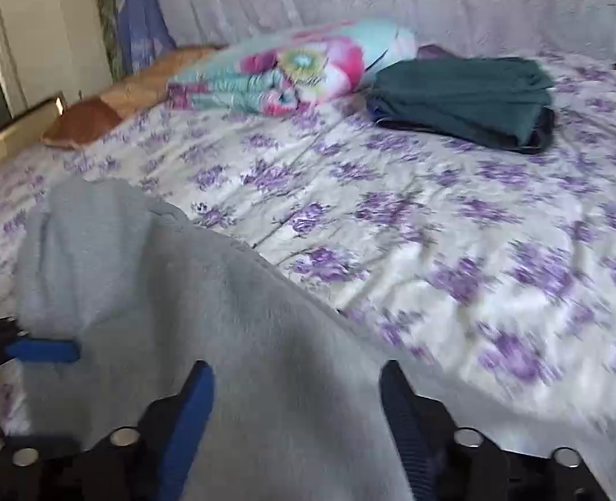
Prompt: Distance of pixel [85, 120] from the lens in mm? Number only.
Response: 725

Prompt: Pixel [459, 273] and pixel [236, 164]: which is further from the camera?
Response: pixel [236, 164]

Prompt: Pixel [124, 449] vs pixel [177, 14]: is the first one nearer the camera?
Response: yes

Prompt: Please verify whether the lens is less than 600 mm from pixel [526, 100].
Response: yes

Prompt: Find the distance between pixel [533, 42] and the camera. Give it in mm. Number only.
Response: 537

